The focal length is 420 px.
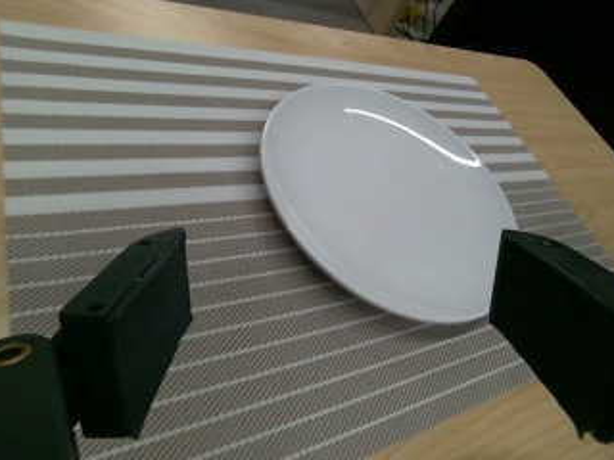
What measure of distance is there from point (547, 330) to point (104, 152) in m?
0.23

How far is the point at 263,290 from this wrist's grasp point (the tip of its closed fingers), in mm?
119

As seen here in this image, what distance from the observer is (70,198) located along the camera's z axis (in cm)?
20.9

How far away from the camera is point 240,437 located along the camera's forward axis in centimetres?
18.0

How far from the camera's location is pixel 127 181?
0.743 ft

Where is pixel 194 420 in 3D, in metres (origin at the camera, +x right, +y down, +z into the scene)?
(-0.048, 0.082, 0.177)

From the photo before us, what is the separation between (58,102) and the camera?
237mm

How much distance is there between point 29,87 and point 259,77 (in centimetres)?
15.6

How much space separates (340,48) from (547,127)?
0.881ft

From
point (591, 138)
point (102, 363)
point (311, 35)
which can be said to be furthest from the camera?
point (591, 138)

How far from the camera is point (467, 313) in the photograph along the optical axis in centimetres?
24.8

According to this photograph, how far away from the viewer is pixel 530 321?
8.5cm

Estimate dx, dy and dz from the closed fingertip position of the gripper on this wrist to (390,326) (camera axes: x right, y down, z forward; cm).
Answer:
(3.9, 5.0, 13.1)

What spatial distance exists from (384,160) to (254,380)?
0.19m

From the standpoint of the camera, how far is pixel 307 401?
20.0cm

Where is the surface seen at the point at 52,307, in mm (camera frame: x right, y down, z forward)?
(-111, 34, 179)

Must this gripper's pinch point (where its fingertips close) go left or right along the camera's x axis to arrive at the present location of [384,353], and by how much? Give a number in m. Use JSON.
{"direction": "right", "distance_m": 0.034}

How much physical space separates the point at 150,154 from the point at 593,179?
0.46 metres

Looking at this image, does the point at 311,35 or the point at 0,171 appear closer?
the point at 0,171

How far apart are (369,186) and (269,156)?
3.11 inches

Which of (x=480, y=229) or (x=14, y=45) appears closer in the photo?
(x=14, y=45)

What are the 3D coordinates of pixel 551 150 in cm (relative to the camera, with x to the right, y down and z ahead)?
(26.9, -8.8, 45.6)

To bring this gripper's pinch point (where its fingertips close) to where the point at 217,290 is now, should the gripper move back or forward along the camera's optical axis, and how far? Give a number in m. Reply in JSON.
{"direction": "forward", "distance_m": 0.101}

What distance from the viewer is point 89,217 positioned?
0.679 ft

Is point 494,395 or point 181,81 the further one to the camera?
point 181,81

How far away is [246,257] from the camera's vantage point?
0.23 meters

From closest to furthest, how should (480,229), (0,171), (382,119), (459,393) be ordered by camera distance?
1. (0,171)
2. (459,393)
3. (480,229)
4. (382,119)
